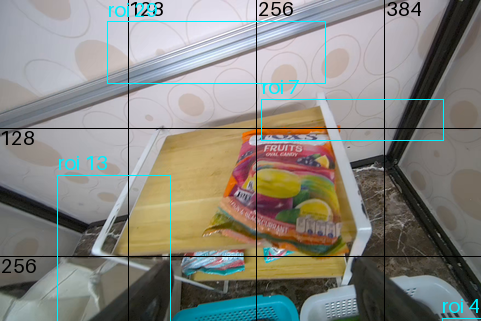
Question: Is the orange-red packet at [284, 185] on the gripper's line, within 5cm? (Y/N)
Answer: Y

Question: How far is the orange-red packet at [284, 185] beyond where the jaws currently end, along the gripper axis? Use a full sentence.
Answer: The remaining forward travel before the fingers are even with the orange-red packet at [284, 185] is 9.0cm.

